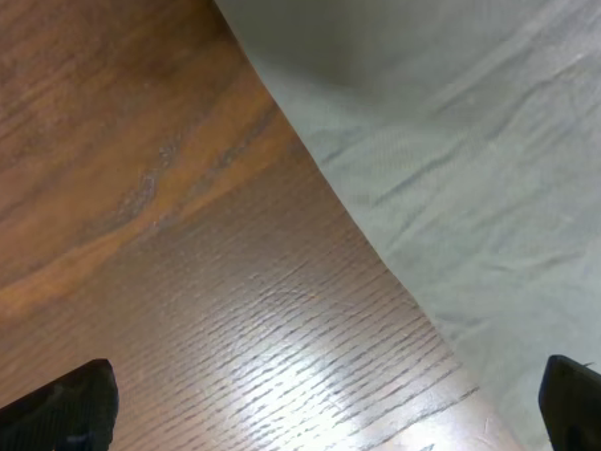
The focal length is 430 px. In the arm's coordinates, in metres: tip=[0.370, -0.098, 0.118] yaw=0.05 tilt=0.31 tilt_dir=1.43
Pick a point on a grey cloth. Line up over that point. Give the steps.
Grey cloth: at (524, 129)
Going straight down, the gripper lands at: (312, 274)
Error right in the picture ≈ 0.095 m
Error up in the picture ≈ 0.070 m
Picture right, in the arm's axes = (cos(yaw), sin(yaw)) = (cos(0.05), sin(0.05)) = (0.999, 0.050)
Picture up, in the arm's axes = (-sin(yaw), cos(yaw)) = (-0.050, 0.999)
Move = error right × picture right + error up × picture up = 0.095 × (0.999, 0.050) + 0.070 × (-0.050, 0.999) = (0.091, 0.075) m
Goal = tip + move = (0.370, -0.098) + (0.091, 0.075) = (0.461, -0.023) m
Distance to move = √(0.091² + 0.075²) = 0.118 m
Lined up already (within 0.02 m)? 0.118 ≥ 0.02, so no
